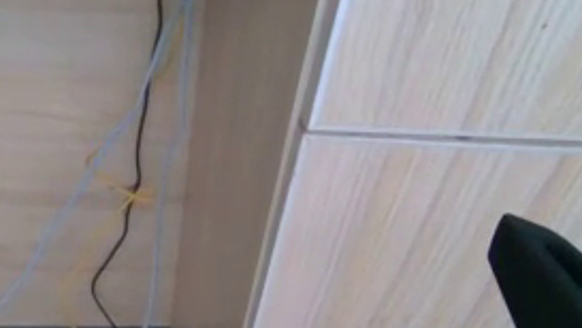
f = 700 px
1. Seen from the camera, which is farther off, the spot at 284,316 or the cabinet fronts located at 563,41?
The spot at 284,316
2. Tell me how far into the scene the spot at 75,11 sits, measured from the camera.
Approx. 34.8 inches
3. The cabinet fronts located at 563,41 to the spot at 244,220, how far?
Approx. 10.0 inches
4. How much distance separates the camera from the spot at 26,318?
Approx. 47.3 inches
